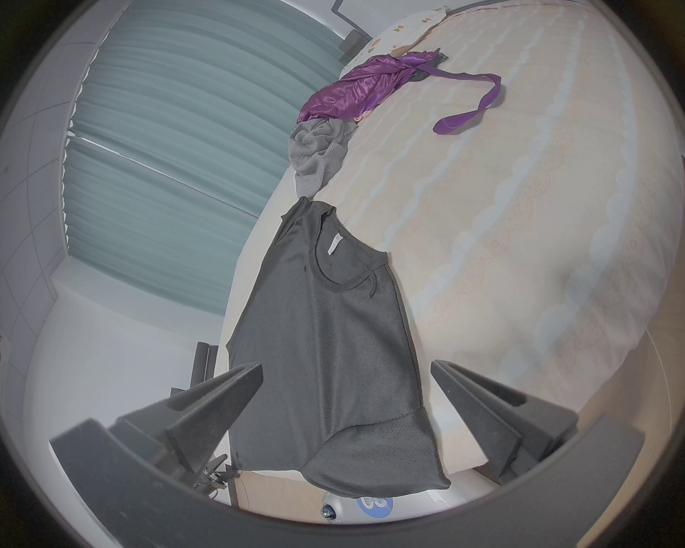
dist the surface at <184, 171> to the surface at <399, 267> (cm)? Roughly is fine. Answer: approx. 191 cm
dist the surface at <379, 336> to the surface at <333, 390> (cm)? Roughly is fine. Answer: approx. 7 cm
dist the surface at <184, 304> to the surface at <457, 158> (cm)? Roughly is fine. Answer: approx. 303 cm
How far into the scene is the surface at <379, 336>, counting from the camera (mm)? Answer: approx. 144 mm
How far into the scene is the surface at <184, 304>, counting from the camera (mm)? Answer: approx. 2056 mm
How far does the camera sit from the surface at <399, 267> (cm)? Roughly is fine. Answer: approx. 16 cm
